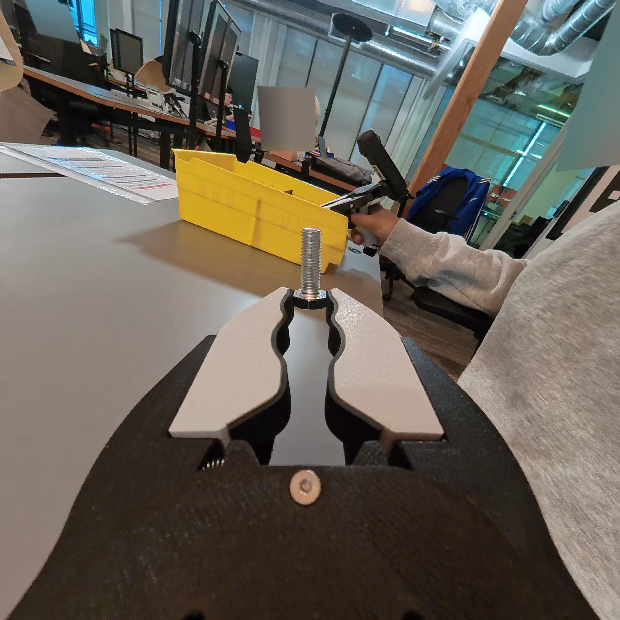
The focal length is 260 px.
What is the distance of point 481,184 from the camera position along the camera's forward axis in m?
2.006

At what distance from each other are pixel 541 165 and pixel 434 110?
2.626 meters

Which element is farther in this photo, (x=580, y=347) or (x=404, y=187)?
(x=404, y=187)

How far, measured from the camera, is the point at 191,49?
92.4 cm

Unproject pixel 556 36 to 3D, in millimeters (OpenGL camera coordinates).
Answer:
(2414, 2683, -2550)

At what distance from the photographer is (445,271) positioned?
1.507 ft

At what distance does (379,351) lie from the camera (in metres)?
0.087

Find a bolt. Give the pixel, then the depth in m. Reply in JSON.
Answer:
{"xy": [310, 265], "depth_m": 0.120}

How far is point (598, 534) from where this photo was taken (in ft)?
0.490

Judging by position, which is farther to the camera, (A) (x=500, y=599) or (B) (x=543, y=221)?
(B) (x=543, y=221)

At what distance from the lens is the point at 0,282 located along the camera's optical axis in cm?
21.9

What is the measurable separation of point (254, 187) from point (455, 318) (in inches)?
14.74

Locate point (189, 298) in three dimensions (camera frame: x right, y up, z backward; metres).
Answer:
(-0.130, 0.012, -0.281)

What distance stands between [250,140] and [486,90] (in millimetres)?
4106

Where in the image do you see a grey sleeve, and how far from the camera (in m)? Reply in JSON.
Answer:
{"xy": [446, 265], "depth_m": 0.455}

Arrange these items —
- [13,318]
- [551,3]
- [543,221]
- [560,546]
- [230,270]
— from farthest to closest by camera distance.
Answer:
[543,221], [551,3], [230,270], [13,318], [560,546]

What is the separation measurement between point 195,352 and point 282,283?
29.5cm

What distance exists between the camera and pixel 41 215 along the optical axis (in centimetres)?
32.3

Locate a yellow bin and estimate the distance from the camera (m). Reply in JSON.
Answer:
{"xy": [255, 214], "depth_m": 0.411}

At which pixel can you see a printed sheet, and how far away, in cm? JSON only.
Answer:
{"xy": [100, 168], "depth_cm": 54.2}

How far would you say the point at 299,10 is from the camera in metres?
4.780

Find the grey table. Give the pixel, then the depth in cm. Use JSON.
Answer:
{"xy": [100, 302], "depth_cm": 23.6}
